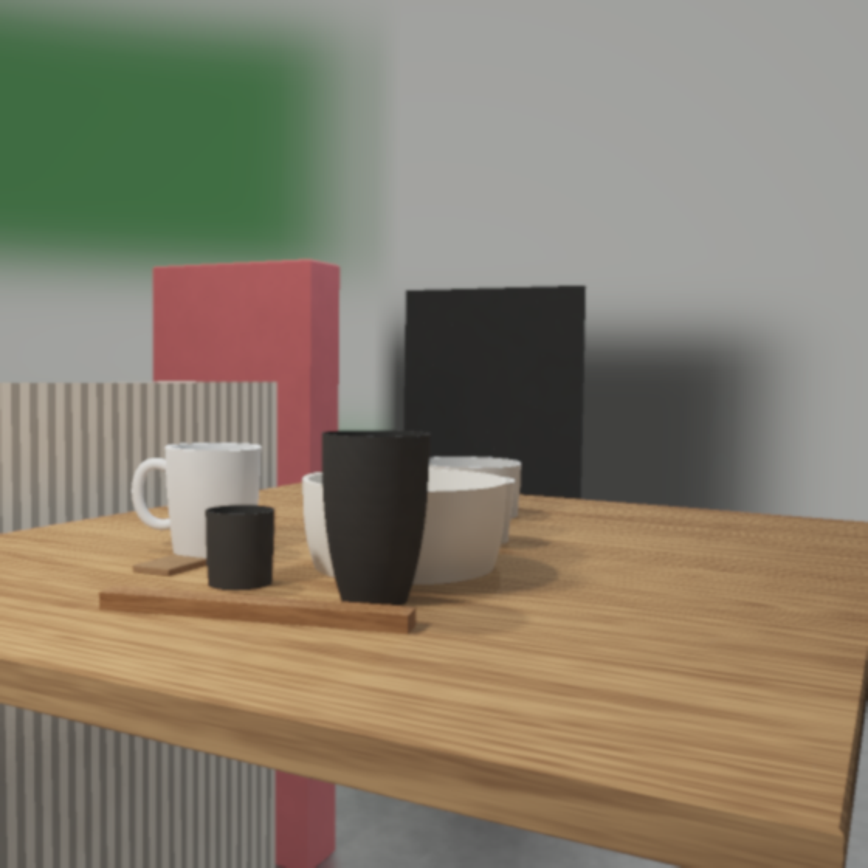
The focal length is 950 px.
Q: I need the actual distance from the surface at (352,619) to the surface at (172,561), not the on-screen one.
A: 245 mm
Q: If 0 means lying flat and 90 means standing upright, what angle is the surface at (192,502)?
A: 86 degrees
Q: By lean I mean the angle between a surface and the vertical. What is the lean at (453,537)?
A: 6 degrees
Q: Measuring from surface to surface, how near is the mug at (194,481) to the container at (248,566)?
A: 79 mm
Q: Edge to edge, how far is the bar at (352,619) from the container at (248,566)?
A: 57 mm
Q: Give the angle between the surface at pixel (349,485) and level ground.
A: 88 degrees
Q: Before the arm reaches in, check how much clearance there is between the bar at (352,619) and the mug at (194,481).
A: 168 mm
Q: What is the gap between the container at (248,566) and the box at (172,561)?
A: 40 mm
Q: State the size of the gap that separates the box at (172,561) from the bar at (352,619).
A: 87 mm
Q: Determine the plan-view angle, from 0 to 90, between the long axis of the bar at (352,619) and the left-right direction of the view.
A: 13 degrees
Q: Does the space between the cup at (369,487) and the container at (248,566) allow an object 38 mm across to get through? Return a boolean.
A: true
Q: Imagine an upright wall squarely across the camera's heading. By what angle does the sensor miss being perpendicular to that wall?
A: 86 degrees
